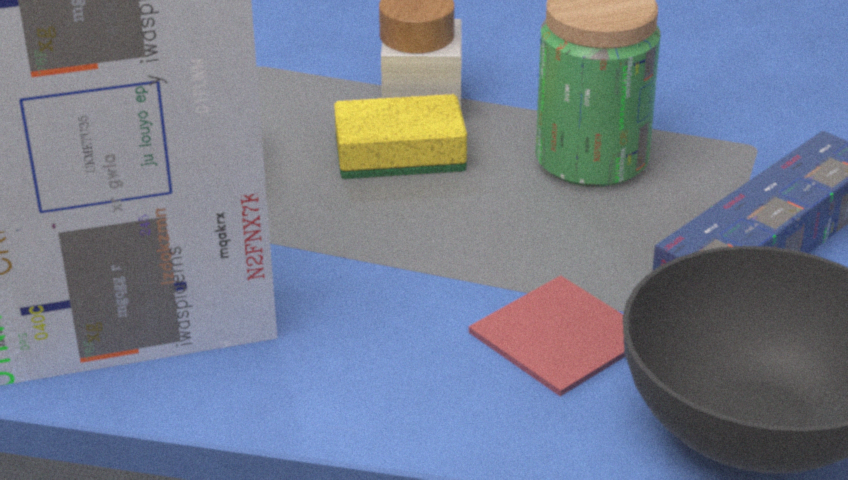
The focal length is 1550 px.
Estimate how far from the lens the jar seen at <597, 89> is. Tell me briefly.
The distance between the lens and the jar seen at <597, 89> is 99.1 cm.
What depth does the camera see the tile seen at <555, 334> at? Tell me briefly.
From where the picture was taken, the tile seen at <555, 334> is about 90.4 cm away.
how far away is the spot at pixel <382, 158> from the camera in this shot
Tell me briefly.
Seen from the camera, the spot at pixel <382, 158> lies at a depth of 104.3 cm.
